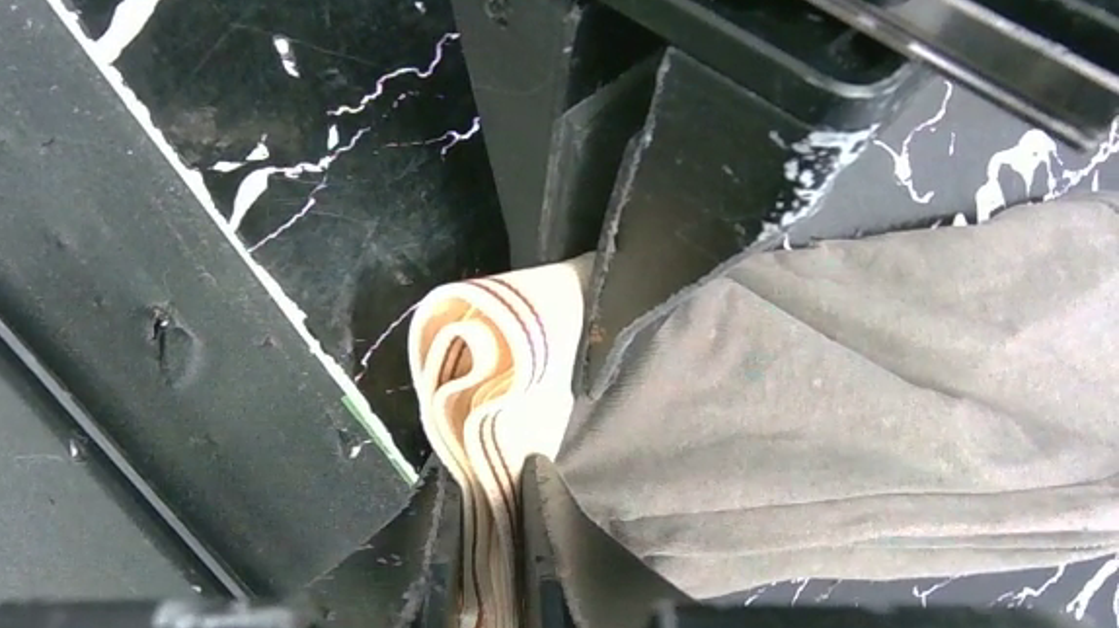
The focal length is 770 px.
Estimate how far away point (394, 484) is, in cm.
16.6
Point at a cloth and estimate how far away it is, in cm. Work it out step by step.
Position in the image: (887, 404)
Endpoints: (829, 241), (862, 577)
Size in the image = √((862 - 829)² + (577 - 241)²) = 338 px
Real size ≈ 8.6 cm
Depth = focal length · real size / size in the image = 770 · 8.6 / 338 = 19.6 cm
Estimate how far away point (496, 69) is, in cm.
10.5
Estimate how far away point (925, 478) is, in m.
0.190
